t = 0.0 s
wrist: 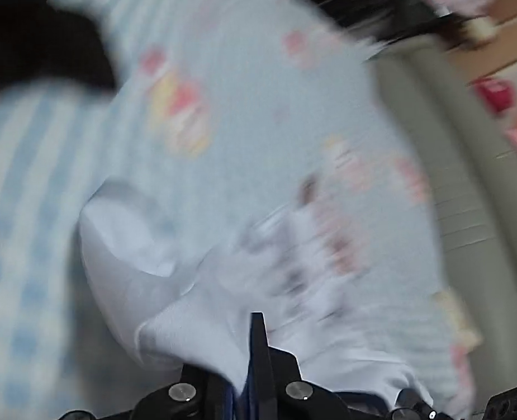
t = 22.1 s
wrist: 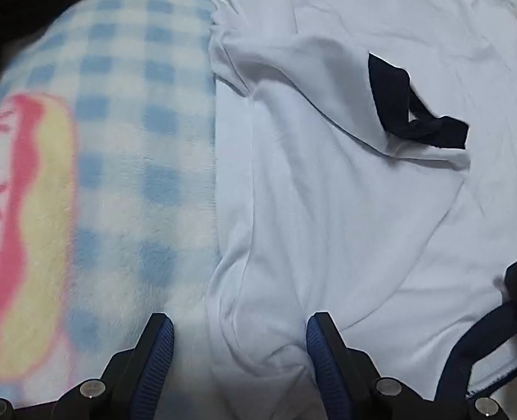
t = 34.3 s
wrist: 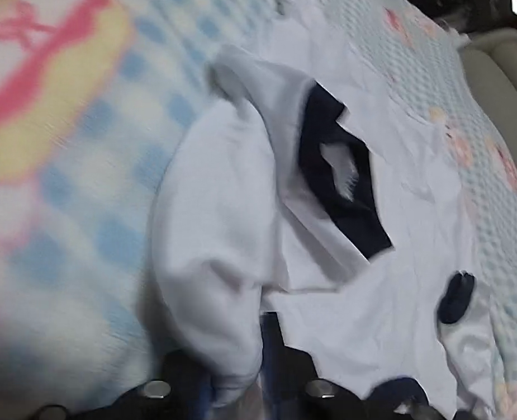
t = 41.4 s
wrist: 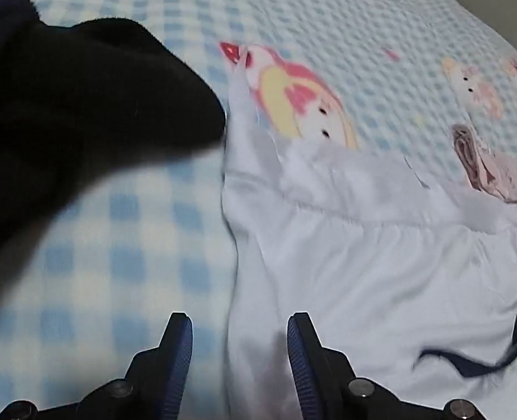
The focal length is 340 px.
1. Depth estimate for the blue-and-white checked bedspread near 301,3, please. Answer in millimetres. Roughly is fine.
414 mm, roughly.
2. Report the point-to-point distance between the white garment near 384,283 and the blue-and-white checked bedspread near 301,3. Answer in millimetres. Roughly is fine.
Around 394 mm, point to point.
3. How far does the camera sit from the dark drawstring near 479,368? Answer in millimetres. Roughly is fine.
Depth: 194 mm.
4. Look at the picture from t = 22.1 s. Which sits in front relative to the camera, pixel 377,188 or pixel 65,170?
Pixel 65,170 is closer to the camera.
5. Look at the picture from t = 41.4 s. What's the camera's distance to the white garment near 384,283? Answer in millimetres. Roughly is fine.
Depth: 200 mm.
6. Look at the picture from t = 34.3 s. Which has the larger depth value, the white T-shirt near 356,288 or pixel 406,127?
Pixel 406,127 is further away.
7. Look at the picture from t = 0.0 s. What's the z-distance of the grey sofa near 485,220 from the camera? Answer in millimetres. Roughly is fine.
874 mm, roughly.
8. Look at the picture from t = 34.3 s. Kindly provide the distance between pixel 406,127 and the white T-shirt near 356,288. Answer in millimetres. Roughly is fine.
Close to 342 mm.
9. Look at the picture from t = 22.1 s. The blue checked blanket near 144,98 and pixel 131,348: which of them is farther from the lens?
The blue checked blanket near 144,98 is farther.
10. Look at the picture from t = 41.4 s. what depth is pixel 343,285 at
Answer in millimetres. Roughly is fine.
185 mm.
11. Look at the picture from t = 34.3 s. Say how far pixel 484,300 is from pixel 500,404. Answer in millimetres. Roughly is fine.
~168 mm
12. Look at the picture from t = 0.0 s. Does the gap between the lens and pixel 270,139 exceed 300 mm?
Yes
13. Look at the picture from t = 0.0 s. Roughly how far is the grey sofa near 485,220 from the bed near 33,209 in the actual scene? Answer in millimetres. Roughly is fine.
Around 1077 mm.
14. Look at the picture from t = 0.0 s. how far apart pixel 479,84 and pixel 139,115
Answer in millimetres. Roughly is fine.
It comes to 1365 mm.
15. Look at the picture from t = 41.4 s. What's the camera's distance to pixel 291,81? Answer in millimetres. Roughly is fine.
Looks like 270 mm.
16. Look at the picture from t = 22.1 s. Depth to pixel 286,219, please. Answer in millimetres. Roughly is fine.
130 mm from the camera.
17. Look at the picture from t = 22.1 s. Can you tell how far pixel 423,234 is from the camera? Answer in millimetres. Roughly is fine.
Looks like 142 mm.
